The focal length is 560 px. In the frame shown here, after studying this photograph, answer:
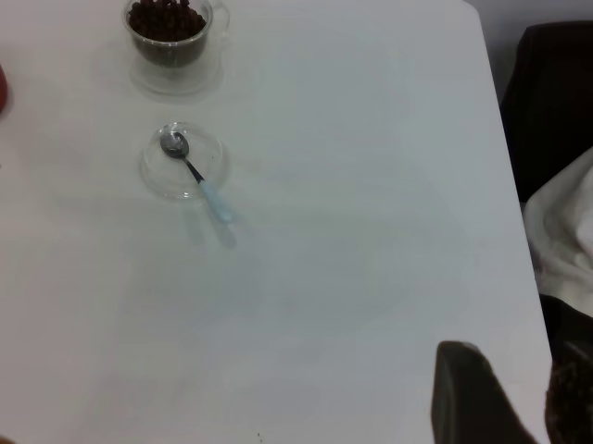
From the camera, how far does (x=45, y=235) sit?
0.500 m

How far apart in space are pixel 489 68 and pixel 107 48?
43.2 centimetres

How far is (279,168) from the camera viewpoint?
0.563m

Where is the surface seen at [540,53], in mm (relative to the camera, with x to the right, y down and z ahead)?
(350, -247, 803)

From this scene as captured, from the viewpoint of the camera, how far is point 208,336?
1.540 feet

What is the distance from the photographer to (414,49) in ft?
2.195

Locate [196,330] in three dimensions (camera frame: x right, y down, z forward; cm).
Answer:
(-7.9, 8.6, 47.1)

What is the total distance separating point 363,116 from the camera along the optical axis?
609 mm

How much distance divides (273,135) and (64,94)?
0.217 m

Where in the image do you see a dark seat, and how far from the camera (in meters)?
[557, 102], 0.873 meters

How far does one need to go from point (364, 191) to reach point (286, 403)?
0.222m

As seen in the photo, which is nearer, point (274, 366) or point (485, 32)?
point (274, 366)

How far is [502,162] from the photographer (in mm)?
596

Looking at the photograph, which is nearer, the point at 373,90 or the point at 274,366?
the point at 274,366

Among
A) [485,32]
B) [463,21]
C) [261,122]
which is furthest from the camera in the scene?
[485,32]

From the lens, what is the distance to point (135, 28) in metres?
0.551

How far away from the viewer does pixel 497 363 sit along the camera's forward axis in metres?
0.483

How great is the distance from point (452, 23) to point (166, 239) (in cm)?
44.8
